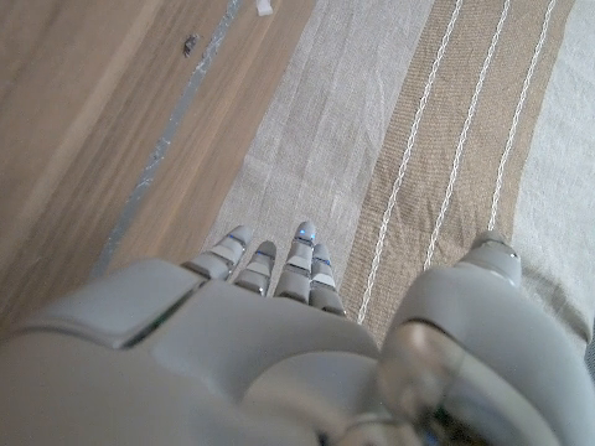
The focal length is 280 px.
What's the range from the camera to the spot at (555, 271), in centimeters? 52.7 centimeters
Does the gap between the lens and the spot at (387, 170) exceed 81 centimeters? Nope
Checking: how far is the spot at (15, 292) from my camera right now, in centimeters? 16.8 centimeters
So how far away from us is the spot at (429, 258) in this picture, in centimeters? 52.6 centimeters
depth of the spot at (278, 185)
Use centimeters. 52.0 centimeters
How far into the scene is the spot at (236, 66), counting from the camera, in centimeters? 32.4 centimeters
